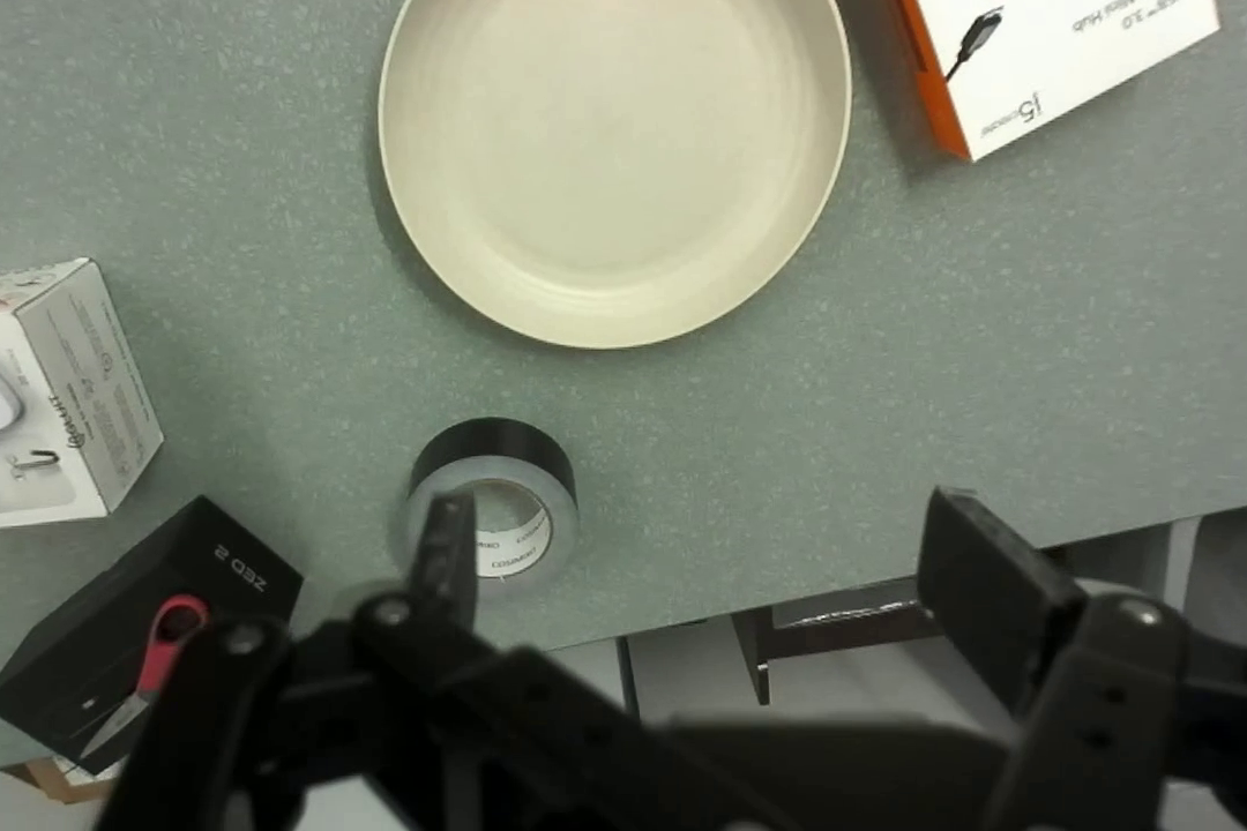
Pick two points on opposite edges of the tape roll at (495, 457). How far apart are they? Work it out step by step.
True size ≈ 12.4 cm
Edge pixels: (479, 595), (507, 419)
Size in pixels = √((507 - 479)² + (595 - 419)²) = 178 px
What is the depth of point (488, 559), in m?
0.596
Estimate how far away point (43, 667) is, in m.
0.579
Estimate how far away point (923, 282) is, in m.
0.531
